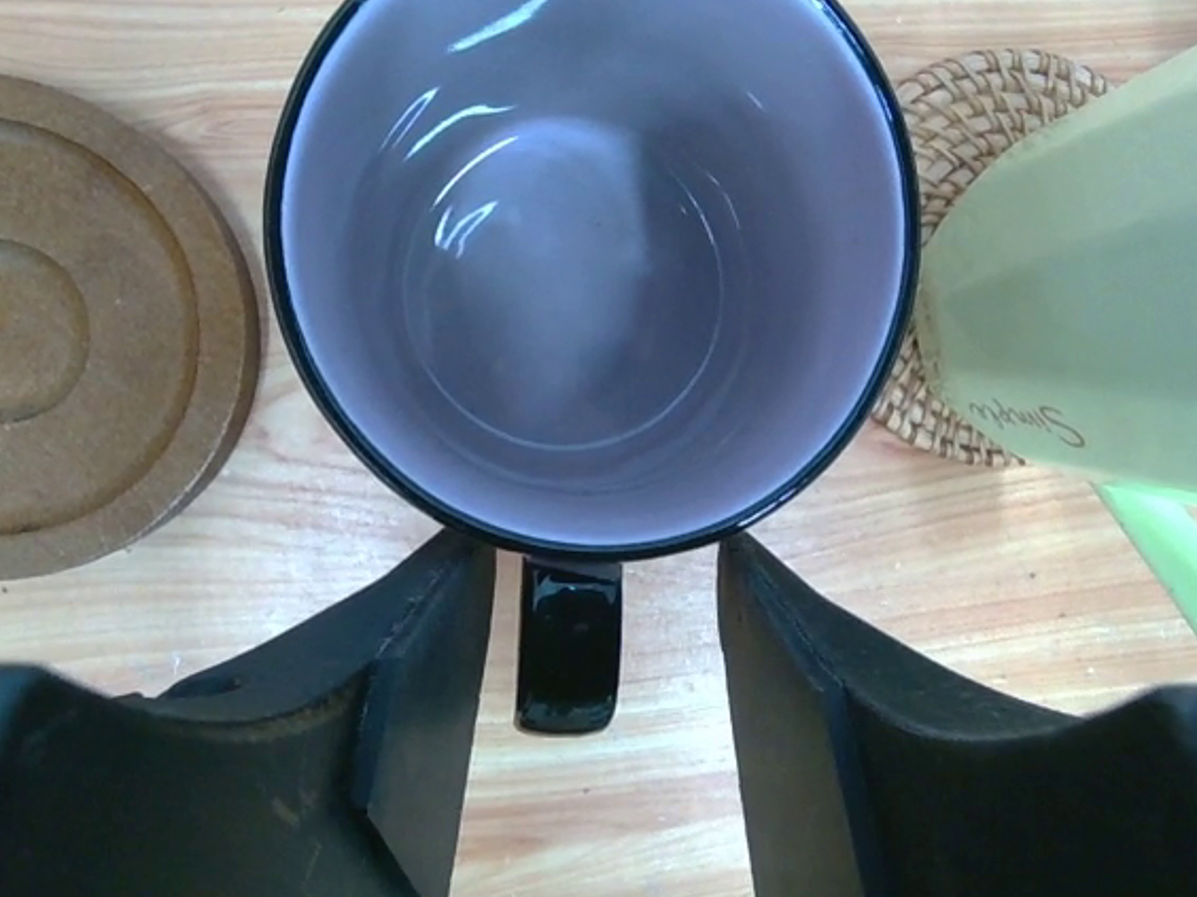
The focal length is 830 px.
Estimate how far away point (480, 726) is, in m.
0.209
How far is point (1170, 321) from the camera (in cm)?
11.3
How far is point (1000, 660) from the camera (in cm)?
22.6
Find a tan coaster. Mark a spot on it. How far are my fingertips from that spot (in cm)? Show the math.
Where the fingertips would meet: pixel (603, 543), depth ≈ 14.9 cm
Tan coaster: pixel (88, 321), depth ≈ 18.3 cm
Forward = object depth - fingertip depth = 18.3 - 14.9 = 3.4 cm
Right of the fingertips ≈ -11.5 cm
Down from the fingertips ≈ -4.5 cm
Straight-line distance = √(forward² + right² + down²) = √(3.4² + (-11.5)² + (-4.5)²) = 12.8 cm
